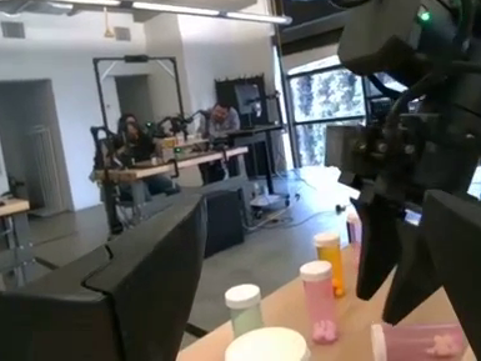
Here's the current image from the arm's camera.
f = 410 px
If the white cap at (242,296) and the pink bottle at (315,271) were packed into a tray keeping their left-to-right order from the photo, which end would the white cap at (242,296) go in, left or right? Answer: Left.
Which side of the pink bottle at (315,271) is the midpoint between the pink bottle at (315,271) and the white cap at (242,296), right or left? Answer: Left.
